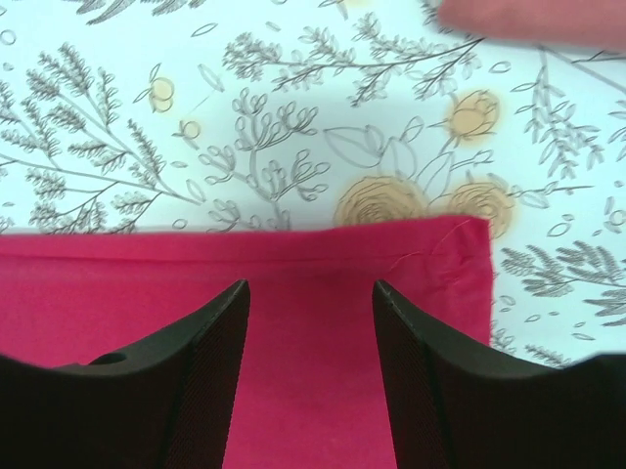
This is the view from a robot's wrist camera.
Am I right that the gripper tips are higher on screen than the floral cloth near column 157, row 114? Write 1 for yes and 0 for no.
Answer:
0
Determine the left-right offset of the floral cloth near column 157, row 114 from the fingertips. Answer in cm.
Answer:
left 6.5 cm
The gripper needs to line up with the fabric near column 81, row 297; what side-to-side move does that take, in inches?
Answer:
left 4.2 in
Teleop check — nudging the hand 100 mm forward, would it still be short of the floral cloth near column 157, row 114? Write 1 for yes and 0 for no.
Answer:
0
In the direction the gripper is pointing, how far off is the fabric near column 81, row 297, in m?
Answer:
around 0.012 m
